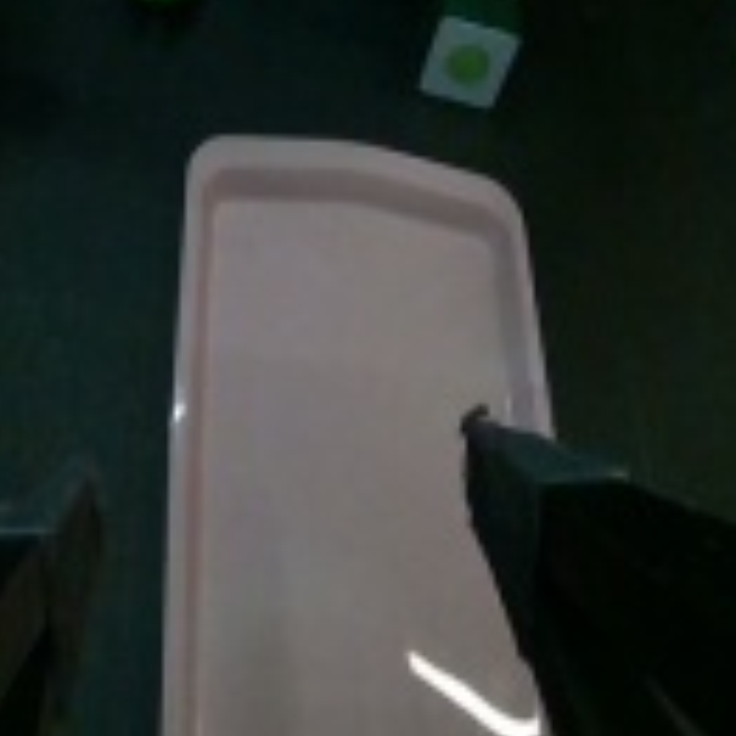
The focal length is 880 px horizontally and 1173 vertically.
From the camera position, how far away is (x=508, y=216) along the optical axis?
0.39 m

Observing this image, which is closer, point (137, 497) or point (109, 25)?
point (137, 497)

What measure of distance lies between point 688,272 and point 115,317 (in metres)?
0.27

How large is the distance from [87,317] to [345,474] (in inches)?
4.37

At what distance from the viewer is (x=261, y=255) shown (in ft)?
1.19

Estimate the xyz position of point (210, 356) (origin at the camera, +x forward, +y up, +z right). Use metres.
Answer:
(0.342, 0.003, -0.062)

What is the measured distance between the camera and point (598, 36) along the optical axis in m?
0.47

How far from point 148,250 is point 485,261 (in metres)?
0.15

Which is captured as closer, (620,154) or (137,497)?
(137,497)

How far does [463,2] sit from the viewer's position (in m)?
0.40

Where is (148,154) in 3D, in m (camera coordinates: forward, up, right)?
(0.371, 0.069, -0.095)

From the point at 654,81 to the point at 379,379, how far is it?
8.53 inches

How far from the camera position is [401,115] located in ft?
1.37

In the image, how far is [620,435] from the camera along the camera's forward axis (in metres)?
0.39

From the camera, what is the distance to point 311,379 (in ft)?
1.15

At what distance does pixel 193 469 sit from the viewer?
1.045 feet

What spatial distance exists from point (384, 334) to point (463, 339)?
34 millimetres

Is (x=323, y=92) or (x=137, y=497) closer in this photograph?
(x=137, y=497)

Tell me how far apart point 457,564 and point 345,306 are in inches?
3.57

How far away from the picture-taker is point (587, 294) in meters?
0.41

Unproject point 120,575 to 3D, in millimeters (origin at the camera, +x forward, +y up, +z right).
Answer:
(305, -55, -87)
